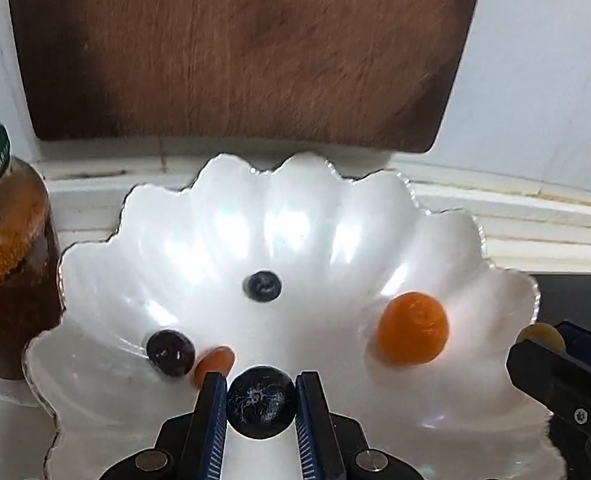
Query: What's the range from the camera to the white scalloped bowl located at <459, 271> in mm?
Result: 269mm.
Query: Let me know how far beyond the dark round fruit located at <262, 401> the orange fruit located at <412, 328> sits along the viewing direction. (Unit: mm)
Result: 123mm.
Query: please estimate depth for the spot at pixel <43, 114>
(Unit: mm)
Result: 218mm.
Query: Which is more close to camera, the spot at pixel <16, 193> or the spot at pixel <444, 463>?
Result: The spot at pixel <16, 193>.
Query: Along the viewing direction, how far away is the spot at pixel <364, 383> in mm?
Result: 239mm.
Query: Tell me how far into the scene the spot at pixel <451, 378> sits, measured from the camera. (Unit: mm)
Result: 239mm.
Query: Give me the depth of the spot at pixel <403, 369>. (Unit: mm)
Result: 246mm.
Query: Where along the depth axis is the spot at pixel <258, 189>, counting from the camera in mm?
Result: 286mm.
